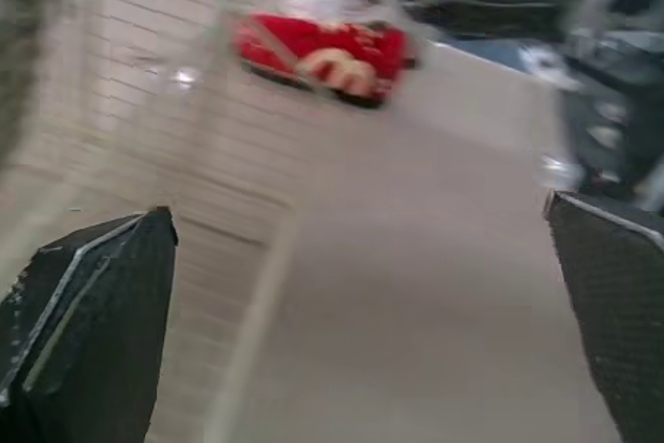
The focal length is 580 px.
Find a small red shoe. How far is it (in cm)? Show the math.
Position in the image: (358, 59)
Edges: (237, 38), (400, 71)
Size in the image = √((400 - 237)² + (71 - 38)²) = 166 px
Real size ≈ 15.9 cm
Depth = focal length · real size / size in the image = 580 · 15.9 / 166 = 55.6 cm
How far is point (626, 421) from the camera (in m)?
0.08
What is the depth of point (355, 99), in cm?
56.8
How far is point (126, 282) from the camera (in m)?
0.08
